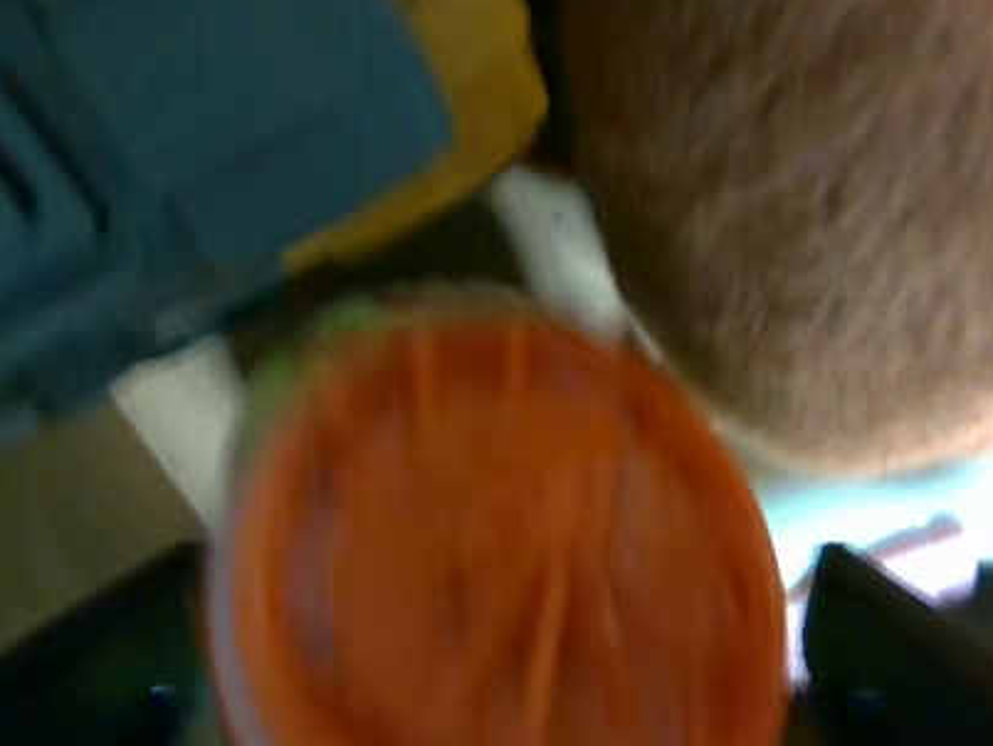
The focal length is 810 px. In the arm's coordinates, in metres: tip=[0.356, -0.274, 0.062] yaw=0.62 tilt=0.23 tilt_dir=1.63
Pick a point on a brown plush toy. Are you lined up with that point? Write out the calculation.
Brown plush toy: pixel (922, 58)
Going straight down, the gripper lands at: (488, 585)
Offset right in the image ≈ 0.035 m
Offset up in the image ≈ 0.060 m
Image right, in the arm's axes = (cos(yaw), sin(yaw)) = (cos(0.62), sin(0.62)) = (0.814, 0.581)
Image up, in the arm's axes = (-sin(yaw), cos(yaw)) = (-0.581, 0.814)
Move = offset right × image right + offset up × image up = 0.035 × (0.814, 0.581) + 0.060 × (-0.581, 0.814) = (-0.006, 0.069) m
Goal = tip + move = (0.356, -0.274) + (-0.006, 0.069) = (0.350, -0.205) m
Length of the move = √((-0.006)² + 0.069²) = 0.069 m
Lined up (within 0.02 m)? 0.069 ≥ 0.02, so no
